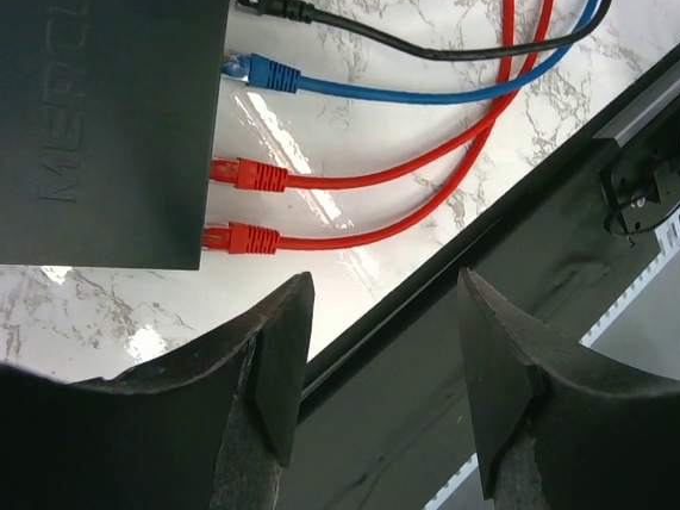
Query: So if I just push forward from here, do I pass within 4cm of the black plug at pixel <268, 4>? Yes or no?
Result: No.
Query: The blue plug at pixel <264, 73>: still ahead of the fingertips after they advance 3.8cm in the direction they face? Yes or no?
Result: Yes.
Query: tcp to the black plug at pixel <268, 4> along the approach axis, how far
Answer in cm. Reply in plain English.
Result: Looking down the gripper's axis, the fingertips are behind the black plug at pixel <268, 4> by 11.4cm.
